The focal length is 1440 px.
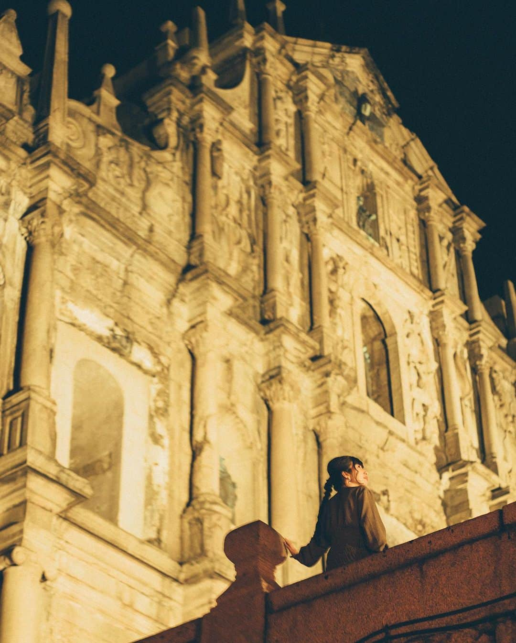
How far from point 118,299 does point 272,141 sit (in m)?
5.07

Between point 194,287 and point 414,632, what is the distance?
34.8 feet

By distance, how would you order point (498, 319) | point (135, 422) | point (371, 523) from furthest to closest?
point (498, 319) > point (135, 422) > point (371, 523)

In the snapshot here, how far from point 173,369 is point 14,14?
4.95 metres

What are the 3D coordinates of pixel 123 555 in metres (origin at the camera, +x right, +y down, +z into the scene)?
(-1.49, 2.59, 15.89)

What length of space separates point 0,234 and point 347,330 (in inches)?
268

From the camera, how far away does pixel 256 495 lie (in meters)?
18.5

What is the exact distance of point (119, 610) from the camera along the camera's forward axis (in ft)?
51.3

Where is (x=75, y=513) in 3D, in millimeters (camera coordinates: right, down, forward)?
(-1954, 2054, 15383)

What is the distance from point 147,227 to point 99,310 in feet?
6.63

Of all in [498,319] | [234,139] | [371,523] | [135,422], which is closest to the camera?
[371,523]

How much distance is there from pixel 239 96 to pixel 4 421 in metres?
8.71

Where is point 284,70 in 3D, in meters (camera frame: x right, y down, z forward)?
(0.43, -4.11, 23.55)

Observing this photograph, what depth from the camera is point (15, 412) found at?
1537 centimetres

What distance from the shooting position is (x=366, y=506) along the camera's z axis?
9508 mm

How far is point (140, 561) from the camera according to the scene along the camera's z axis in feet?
52.6

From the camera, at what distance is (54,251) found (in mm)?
16781

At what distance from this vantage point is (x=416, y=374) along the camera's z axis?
76.8ft

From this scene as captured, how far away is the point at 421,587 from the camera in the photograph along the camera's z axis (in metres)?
8.64

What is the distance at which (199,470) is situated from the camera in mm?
17328

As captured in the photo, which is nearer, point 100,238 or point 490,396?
point 100,238

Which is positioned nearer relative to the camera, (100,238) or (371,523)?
(371,523)
